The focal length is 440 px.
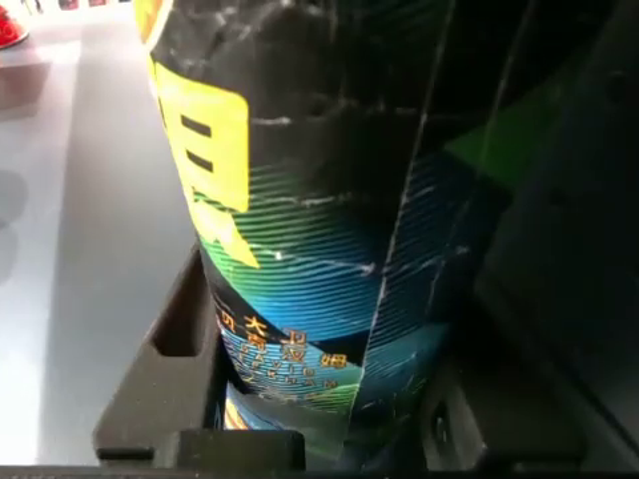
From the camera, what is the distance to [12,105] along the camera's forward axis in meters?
0.324

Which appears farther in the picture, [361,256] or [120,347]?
[120,347]

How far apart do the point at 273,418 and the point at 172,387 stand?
0.99 inches

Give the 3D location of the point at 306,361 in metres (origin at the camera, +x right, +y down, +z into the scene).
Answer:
(-0.002, 0.020, 0.073)

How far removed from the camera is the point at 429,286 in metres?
0.064

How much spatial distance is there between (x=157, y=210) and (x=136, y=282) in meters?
0.052

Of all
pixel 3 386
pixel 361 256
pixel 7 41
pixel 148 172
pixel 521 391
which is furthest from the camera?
pixel 7 41

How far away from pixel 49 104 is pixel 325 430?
0.350m

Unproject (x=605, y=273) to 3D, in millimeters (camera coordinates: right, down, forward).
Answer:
(62, 7, 100)

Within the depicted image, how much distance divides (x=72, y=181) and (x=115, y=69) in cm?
15.3

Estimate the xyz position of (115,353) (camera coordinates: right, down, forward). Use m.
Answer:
(-0.090, 0.050, 0.184)

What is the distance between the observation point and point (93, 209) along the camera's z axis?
245mm

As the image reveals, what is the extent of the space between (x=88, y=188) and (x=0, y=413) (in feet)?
0.456

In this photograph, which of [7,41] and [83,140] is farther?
[7,41]

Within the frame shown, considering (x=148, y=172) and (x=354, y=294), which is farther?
(x=148, y=172)

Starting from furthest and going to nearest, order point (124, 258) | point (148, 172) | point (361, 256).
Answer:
point (148, 172) > point (124, 258) > point (361, 256)

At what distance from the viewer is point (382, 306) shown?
0.212 feet

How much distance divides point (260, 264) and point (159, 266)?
0.571 feet

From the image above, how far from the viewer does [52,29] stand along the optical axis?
0.430 meters

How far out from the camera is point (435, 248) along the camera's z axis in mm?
59

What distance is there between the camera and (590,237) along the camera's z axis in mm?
100

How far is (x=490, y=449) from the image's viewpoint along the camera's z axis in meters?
0.070

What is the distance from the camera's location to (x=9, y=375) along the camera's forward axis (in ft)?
0.572
